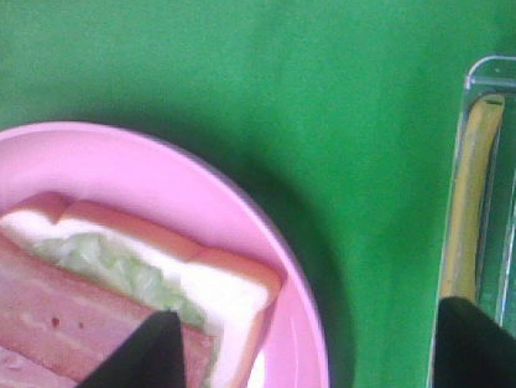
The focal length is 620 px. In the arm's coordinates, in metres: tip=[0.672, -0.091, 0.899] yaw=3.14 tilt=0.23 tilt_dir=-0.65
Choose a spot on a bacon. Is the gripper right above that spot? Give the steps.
Bacon: pixel (32, 306)
Where the gripper would land: (357, 181)
Offset right in the picture ≈ -0.136 m
Offset up in the picture ≈ -0.053 m
Picture right, in the arm's axes = (cos(yaw), sin(yaw)) = (cos(3.14), sin(3.14)) = (-1.000, 0.002)
Picture up, in the arm's axes = (-sin(yaw), cos(yaw)) = (-0.002, -1.000)
Move = offset right × picture right + offset up × picture up = -0.136 × (-1.000, 0.002) + (-0.053) × (-0.002, -1.000) = (0.136, 0.053) m
Target = tip + move = (0.672, -0.091) + (0.136, 0.053) = (0.808, -0.038) m
Distance to move = √(0.136² + 0.053²) = 0.146 m
Lined up (within 0.02 m)? 0.146 ≥ 0.02, so no
